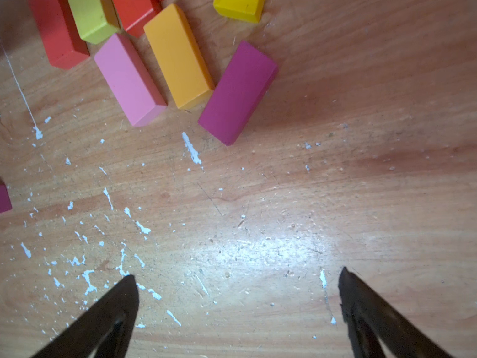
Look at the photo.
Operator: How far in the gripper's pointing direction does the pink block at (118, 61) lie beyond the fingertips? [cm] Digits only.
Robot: 11.8
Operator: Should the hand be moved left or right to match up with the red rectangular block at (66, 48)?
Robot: left
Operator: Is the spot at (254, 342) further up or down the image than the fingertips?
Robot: down
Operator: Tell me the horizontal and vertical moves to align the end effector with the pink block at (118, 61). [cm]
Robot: 9.5 to the left, 8.2 up
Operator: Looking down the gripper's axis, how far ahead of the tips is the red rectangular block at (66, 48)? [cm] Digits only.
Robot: 13.5
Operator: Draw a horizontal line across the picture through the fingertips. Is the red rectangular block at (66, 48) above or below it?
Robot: above
